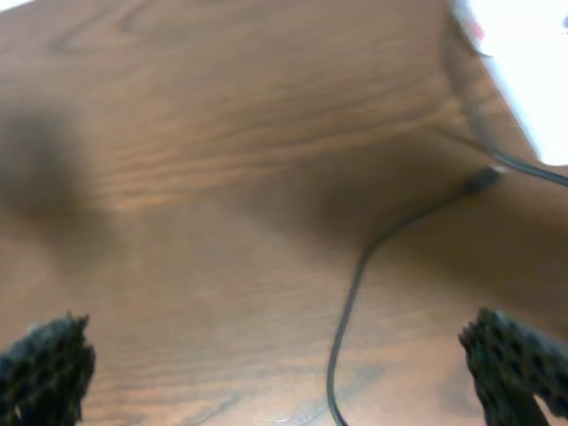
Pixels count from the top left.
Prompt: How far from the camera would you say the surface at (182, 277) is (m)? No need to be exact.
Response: 0.34 meters.

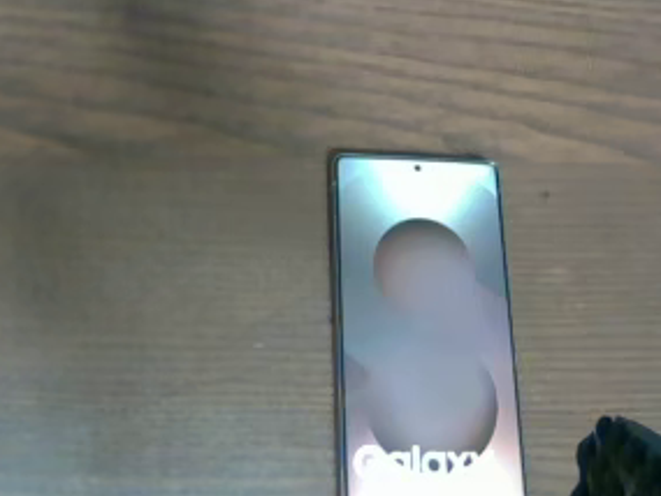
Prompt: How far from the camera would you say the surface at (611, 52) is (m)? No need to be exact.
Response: 0.40 meters.

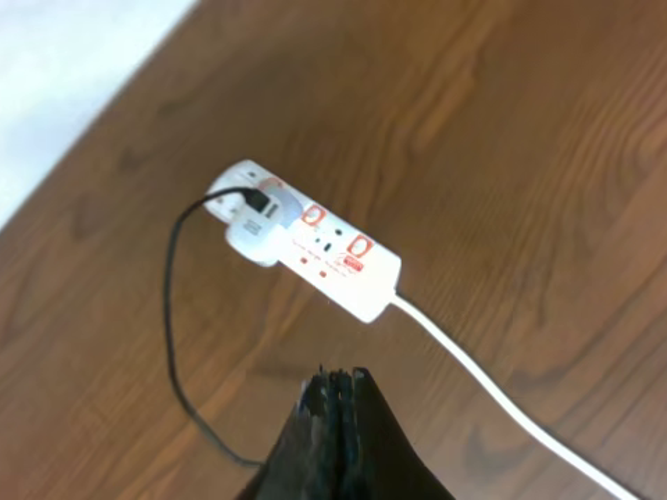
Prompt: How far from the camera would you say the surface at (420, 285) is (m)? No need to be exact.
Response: 0.41 meters.

